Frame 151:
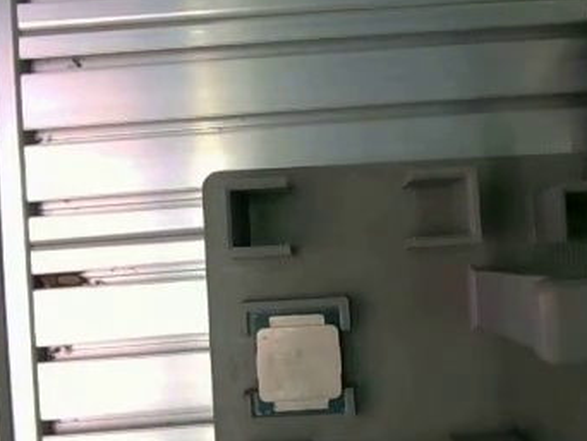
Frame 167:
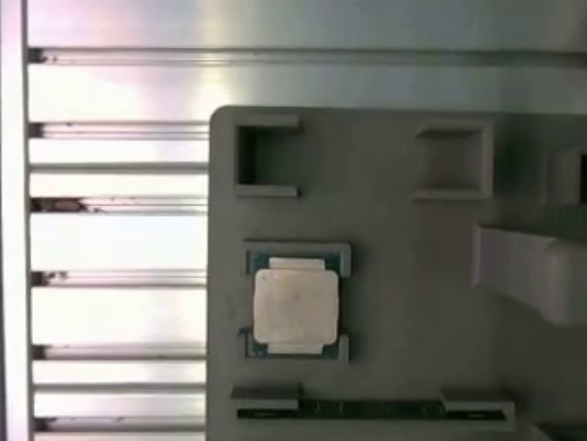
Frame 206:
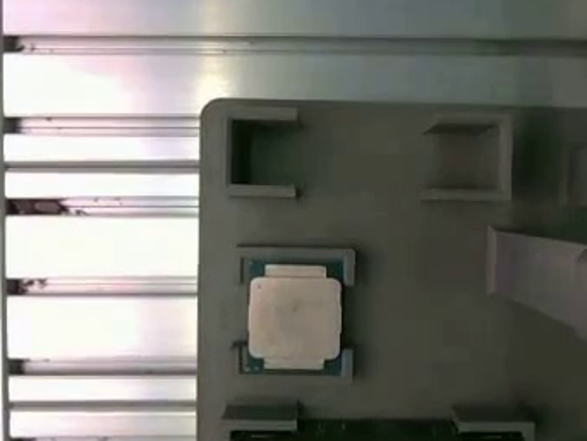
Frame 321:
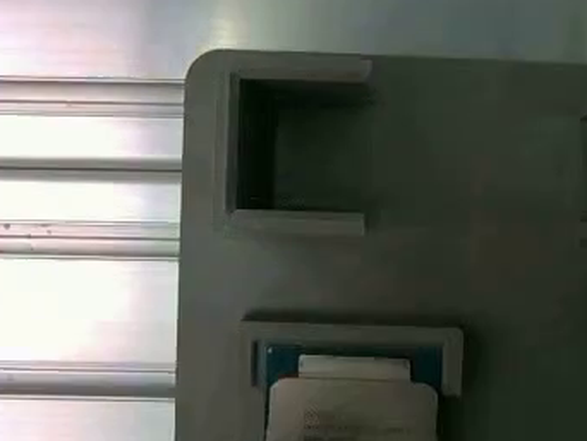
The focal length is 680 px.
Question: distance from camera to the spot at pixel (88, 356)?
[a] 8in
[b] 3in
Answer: [a]

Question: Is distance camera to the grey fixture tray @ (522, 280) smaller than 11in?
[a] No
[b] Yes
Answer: [b]

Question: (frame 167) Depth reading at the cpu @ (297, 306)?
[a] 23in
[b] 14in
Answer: [b]

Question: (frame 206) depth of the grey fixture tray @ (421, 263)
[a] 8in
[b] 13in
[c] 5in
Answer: [b]

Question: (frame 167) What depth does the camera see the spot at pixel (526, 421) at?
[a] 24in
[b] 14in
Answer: [b]

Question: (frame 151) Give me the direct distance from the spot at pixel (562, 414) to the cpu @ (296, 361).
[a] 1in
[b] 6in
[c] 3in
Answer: [b]

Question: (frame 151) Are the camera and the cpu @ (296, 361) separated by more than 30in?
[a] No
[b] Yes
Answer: [a]

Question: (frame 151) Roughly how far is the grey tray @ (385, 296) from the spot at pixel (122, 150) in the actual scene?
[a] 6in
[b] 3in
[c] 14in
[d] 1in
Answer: [a]

